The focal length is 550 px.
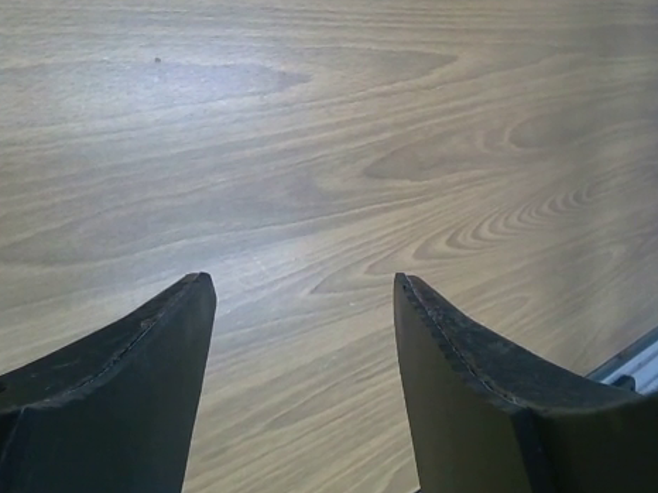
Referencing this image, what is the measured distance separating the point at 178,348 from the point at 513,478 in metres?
0.08

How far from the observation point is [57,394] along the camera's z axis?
7.2 centimetres

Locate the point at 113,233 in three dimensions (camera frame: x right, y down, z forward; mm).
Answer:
(-106, -6, 271)

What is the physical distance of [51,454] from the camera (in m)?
0.06

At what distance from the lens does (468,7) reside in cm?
40.3

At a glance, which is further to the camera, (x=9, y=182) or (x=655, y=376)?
(x=655, y=376)

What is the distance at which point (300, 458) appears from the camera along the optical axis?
0.36 m

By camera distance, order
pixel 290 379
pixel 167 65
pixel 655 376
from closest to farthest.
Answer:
1. pixel 167 65
2. pixel 290 379
3. pixel 655 376

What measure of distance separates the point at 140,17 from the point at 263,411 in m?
0.23

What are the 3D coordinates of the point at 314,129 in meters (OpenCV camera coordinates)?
(-0.009, -0.071, 0.334)

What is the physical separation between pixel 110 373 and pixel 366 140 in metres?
0.30

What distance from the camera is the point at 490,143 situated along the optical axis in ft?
1.43

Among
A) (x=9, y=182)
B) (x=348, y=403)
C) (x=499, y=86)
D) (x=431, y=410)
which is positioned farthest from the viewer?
(x=499, y=86)

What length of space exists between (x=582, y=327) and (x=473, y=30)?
0.32 m

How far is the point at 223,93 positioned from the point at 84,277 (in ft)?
0.39

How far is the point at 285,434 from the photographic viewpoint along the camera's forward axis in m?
0.35

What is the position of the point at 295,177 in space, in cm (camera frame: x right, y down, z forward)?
(-2.0, -4.2, 33.0)

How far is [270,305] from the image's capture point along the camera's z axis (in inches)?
13.04

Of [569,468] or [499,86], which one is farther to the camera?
[499,86]

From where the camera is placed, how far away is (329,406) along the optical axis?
1.211 ft

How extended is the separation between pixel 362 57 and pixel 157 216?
16.6 centimetres

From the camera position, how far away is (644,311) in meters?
0.64

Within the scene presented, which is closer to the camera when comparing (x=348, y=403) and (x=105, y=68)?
(x=105, y=68)
